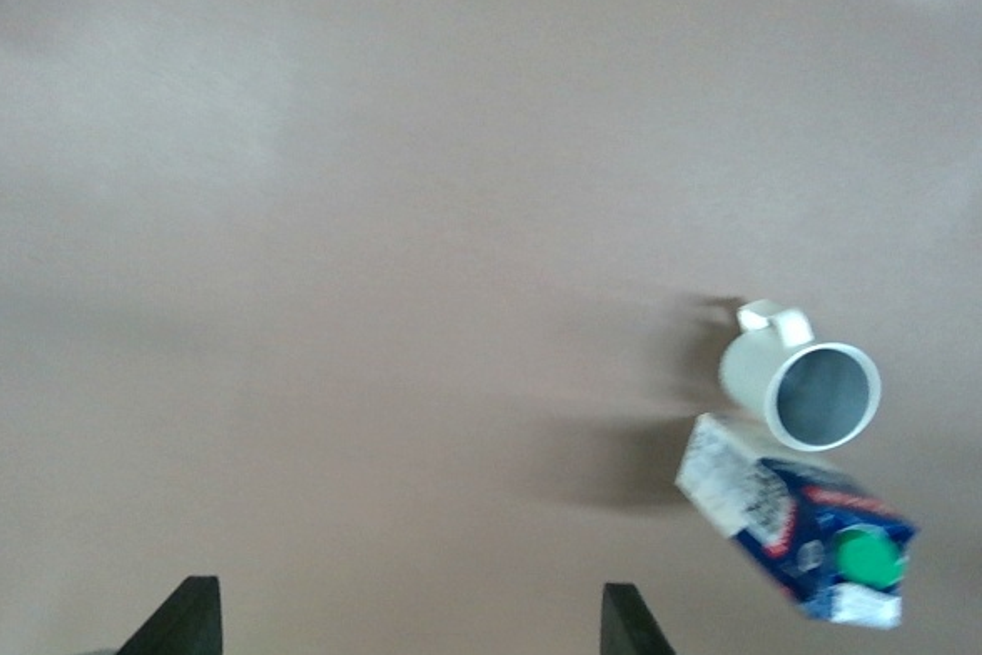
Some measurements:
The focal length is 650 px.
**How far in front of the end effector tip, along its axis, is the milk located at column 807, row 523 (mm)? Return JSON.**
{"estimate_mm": 258}

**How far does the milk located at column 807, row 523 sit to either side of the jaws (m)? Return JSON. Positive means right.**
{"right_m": 0.245}

